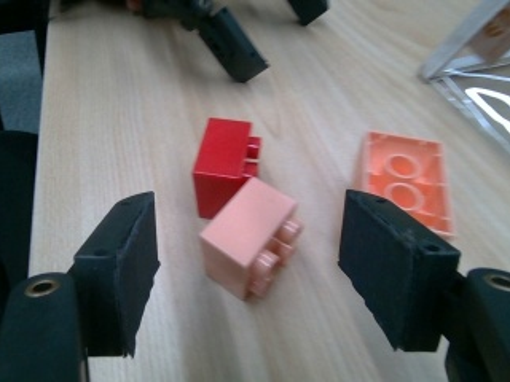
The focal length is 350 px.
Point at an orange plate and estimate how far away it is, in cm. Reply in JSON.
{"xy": [408, 182], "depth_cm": 13.8}
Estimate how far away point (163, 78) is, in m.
0.217
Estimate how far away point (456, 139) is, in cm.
17.9
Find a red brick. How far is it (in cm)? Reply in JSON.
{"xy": [225, 163], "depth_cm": 13.4}
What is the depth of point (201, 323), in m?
0.130
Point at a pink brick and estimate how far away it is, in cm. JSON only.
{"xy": [251, 236], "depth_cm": 11.6}
